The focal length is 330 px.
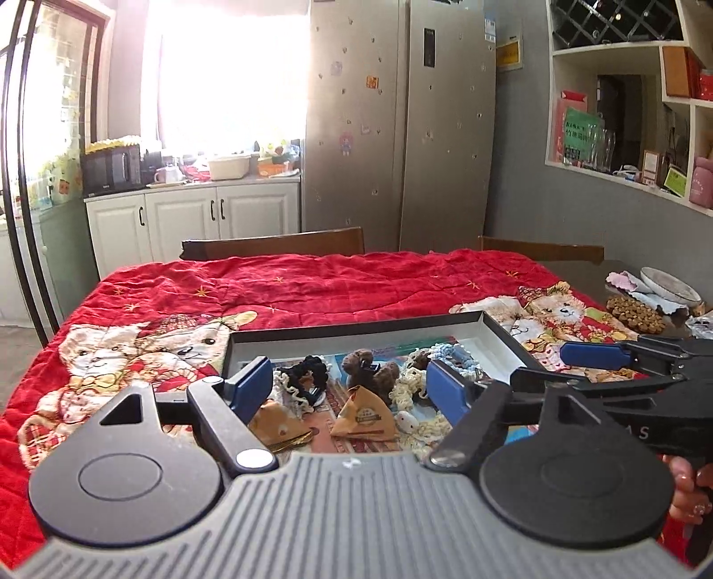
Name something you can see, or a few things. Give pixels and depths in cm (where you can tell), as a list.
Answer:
- black scrunchie [312,369]: 31.4 cm
- brown fuzzy clip [370,372]: 29.6 cm
- light blue scrunchie [459,356]: 34.3 cm
- brown beaded mat [635,314]: 49.2 cm
- shallow box lid [370,328]: 38.4 cm
- plate [669,286]

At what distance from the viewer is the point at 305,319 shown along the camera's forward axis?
45.1 cm

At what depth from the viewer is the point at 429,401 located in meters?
0.308

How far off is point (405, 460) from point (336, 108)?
1.436 metres

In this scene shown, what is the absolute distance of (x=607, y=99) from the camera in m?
0.992

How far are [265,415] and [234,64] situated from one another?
2.283 meters

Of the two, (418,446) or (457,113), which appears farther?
(457,113)

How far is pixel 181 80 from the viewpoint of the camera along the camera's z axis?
1.725 metres

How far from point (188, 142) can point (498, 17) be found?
6.792ft

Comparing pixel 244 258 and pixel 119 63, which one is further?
pixel 119 63

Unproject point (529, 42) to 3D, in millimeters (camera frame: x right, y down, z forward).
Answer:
(831, -1136, 1087)

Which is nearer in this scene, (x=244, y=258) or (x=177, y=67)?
(x=244, y=258)

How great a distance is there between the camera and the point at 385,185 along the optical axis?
1.442 metres

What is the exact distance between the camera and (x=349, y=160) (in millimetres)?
1369

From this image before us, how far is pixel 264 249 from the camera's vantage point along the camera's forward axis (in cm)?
81.1

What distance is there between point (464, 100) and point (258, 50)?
1.392 meters

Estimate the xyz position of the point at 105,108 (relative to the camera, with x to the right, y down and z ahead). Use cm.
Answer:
(-170.1, -119.5, 155.8)

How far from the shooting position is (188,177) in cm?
170.3
